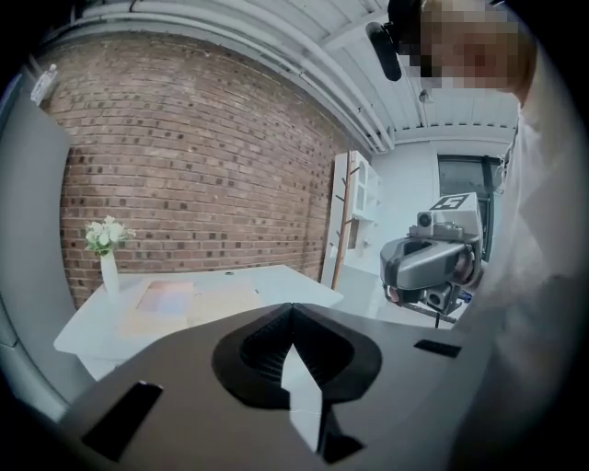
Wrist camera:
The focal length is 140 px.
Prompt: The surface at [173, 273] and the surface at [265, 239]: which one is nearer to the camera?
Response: surface at [173, 273]

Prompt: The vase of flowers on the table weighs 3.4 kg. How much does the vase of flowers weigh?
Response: The vase of flowers weighs 3.4 kg.

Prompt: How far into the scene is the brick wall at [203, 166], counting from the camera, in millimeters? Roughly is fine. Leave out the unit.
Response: 725

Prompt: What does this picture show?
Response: It shows a wide-angle view of a room with a brick wall, a white table with a vase of flowers, and a person at the right beside a grey and white gripper-like device.

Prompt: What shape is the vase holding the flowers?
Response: The vase is tall and slender, roughly like a narrow cylinder.

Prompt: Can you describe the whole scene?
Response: This is a fisheye view of an indoor room with a brick wall on the left and a white ceiling with pipes above. A white table holds a vase of white flowers and some flat, pale orange and pink items. A person in white is on the right, next to a grey and white mechanical device, and a dark gripper part fills the bottom of the view.

